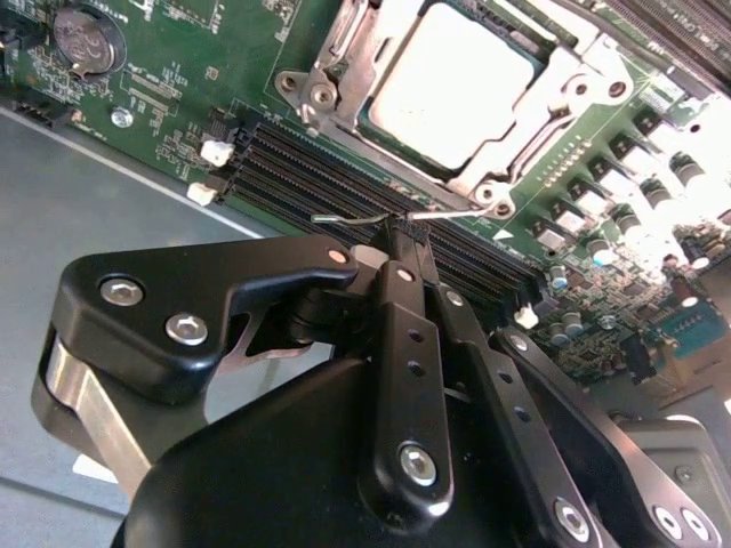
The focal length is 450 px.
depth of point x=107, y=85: 0.167 meters
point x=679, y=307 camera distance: 0.203 meters
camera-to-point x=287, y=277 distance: 0.099 meters
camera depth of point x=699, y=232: 0.177 meters
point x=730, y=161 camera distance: 0.157 meters
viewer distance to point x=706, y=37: 0.131 meters
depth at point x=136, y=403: 0.069 meters
